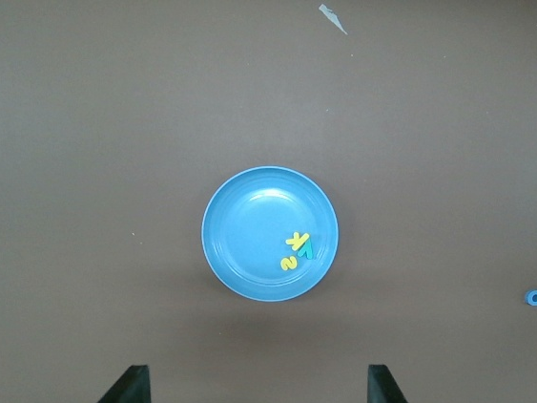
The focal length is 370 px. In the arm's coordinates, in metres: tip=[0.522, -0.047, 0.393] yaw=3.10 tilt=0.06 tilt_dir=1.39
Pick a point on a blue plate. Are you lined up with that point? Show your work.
Blue plate: pixel (258, 210)
Going straight down, the gripper lands at: (278, 236)
Error right in the picture ≈ -0.030 m
Error up in the picture ≈ 0.040 m
Picture right, in the arm's axes = (cos(yaw), sin(yaw)) = (cos(3.10), sin(3.10)) = (-0.999, 0.042)
Picture up, in the arm's axes = (-sin(yaw), cos(yaw)) = (-0.042, -0.999)
Move = error right × picture right + error up × picture up = -0.030 × (-0.999, 0.042) + 0.040 × (-0.042, -0.999) = (0.028, -0.041) m
Target = tip + move = (0.522, -0.047) + (0.028, -0.041) = (0.550, -0.088) m
Length of the move = √(0.028² + (-0.041)²) = 0.050 m
Lined up (within 0.02 m)? 0.050 ≥ 0.02, so no
